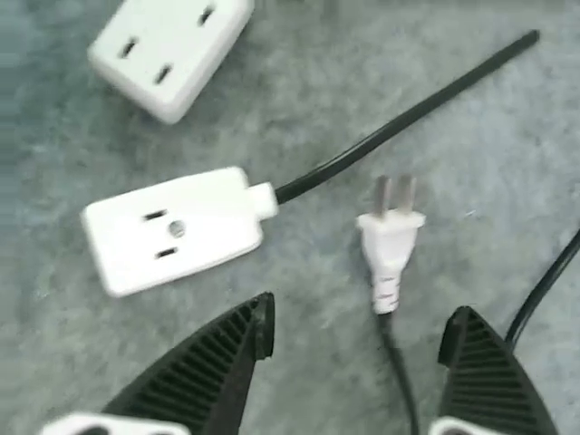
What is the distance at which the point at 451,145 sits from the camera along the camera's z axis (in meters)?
0.168

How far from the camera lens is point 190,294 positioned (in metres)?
0.152

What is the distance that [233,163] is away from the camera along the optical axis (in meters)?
0.149

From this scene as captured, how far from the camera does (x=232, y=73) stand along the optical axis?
0.144 meters

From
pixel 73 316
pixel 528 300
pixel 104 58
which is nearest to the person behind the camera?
pixel 104 58

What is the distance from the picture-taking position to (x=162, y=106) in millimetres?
127

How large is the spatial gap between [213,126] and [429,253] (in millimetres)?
101

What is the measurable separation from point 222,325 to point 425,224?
0.099 meters

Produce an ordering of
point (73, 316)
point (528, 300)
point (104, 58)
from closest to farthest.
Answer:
point (104, 58)
point (73, 316)
point (528, 300)

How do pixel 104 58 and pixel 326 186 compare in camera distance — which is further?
pixel 326 186

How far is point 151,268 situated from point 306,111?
7.9cm

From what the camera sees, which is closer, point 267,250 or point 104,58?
point 104,58

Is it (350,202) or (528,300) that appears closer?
(350,202)

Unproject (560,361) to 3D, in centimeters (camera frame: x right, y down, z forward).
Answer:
(12.2, 6.7, 19.1)

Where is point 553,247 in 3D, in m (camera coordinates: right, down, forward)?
(0.115, 0.013, 0.185)

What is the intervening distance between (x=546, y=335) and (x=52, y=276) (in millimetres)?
205

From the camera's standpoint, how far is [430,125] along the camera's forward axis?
164 millimetres

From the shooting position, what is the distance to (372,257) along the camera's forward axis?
16.3 centimetres

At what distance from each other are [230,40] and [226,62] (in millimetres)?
10

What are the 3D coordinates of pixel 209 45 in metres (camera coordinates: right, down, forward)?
(-0.028, -0.054, 0.128)

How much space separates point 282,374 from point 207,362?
0.077m

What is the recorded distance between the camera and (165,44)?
0.405 ft

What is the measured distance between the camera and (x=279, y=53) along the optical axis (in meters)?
0.147
